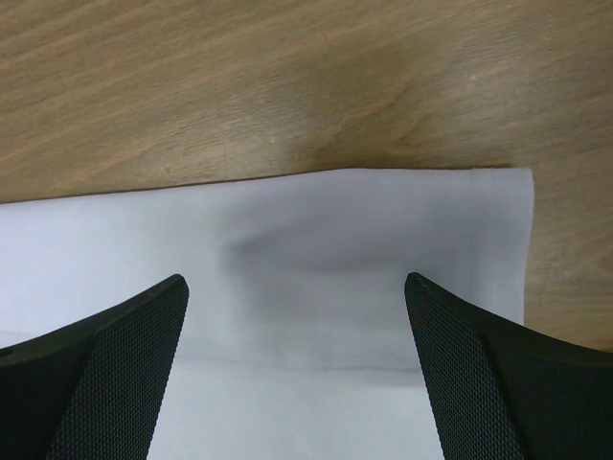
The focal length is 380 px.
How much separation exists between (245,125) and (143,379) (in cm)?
9.9

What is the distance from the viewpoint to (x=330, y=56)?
0.451 ft

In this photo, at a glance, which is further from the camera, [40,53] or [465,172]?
[40,53]

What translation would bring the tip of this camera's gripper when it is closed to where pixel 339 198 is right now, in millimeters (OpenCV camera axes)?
(18, -33, 4)

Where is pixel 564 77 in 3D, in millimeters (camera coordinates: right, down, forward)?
(86, -52, 124)

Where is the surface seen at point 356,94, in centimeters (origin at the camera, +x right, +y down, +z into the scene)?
(1.8, -5.1, 14.0)

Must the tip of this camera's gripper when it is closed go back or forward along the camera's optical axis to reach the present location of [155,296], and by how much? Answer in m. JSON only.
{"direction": "back", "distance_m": 0.031}

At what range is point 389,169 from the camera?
14.5 centimetres

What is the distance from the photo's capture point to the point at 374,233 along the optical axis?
0.507 ft

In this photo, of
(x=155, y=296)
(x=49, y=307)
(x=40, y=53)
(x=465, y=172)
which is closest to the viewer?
(x=155, y=296)

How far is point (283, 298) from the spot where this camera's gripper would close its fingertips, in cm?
2.7

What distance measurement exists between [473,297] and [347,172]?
7.3cm

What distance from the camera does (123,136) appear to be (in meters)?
0.165

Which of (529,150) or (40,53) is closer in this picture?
(529,150)

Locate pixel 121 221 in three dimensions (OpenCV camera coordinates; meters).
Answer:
(-0.090, -0.005, 0.179)

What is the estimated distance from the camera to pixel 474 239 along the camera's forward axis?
14.7 cm

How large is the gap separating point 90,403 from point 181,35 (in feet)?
0.432

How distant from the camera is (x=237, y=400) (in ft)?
0.648

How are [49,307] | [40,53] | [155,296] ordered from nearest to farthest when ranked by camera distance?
[155,296]
[40,53]
[49,307]

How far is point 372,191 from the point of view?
14.9 centimetres

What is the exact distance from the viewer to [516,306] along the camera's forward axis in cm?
15.1

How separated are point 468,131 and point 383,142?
0.100 ft

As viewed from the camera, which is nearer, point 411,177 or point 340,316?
point 411,177

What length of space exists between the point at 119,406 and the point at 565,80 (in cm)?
16.8

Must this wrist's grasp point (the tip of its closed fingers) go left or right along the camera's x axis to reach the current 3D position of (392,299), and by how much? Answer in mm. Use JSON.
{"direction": "right", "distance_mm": 42}

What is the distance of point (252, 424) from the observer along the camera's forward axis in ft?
0.658

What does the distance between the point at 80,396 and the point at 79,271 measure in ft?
0.440
